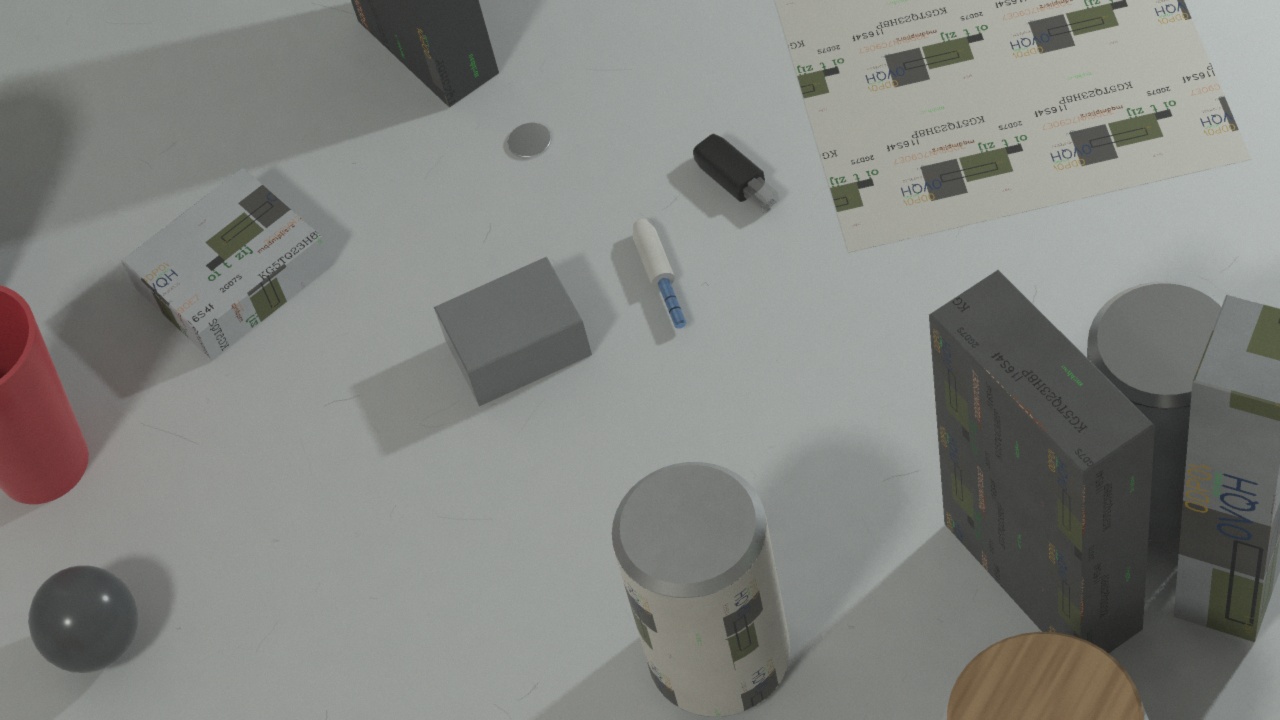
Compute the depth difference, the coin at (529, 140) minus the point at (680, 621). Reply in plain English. Close to 28 centimeters.
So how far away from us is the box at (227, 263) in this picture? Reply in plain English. Its depth is about 129 centimeters.
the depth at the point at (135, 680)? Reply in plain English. That's 119 centimeters.
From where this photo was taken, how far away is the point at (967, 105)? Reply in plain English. I'd say 131 centimeters.
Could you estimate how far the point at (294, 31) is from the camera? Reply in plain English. Around 141 centimeters.
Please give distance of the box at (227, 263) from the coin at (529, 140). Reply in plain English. Roughly 18 centimeters in a straight line.
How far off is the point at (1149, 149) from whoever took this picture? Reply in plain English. 128 centimeters from the camera.
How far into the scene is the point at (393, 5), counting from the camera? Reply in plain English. 133 centimeters.
